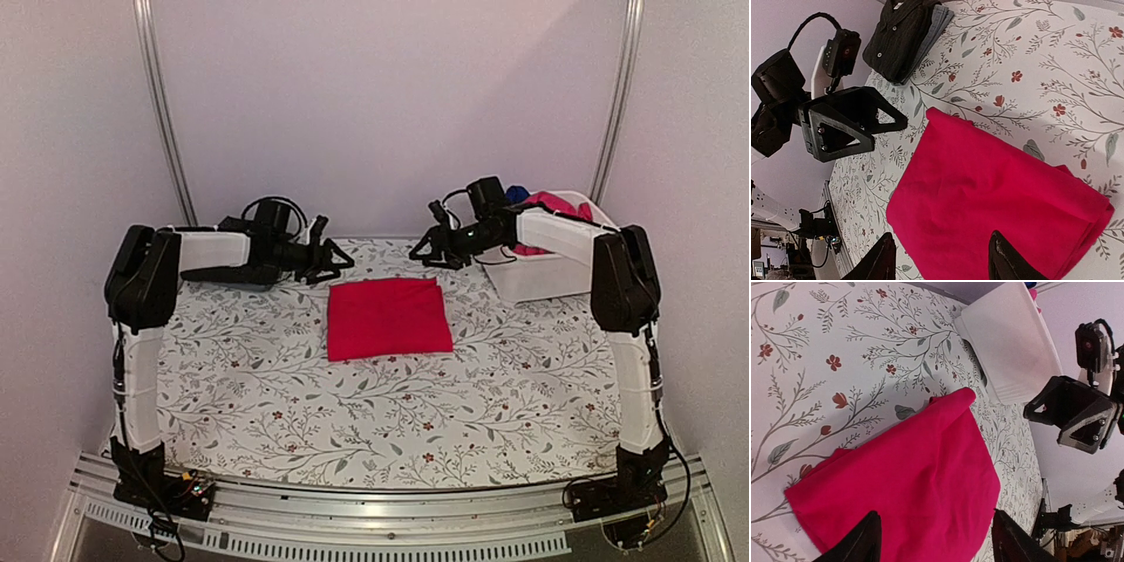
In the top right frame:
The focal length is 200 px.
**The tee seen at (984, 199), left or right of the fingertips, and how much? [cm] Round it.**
Right by 5cm.

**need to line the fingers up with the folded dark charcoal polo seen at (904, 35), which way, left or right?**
Left.

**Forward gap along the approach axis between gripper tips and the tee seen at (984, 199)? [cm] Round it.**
9cm.

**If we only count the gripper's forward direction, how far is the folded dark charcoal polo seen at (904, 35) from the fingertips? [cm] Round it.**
37cm.

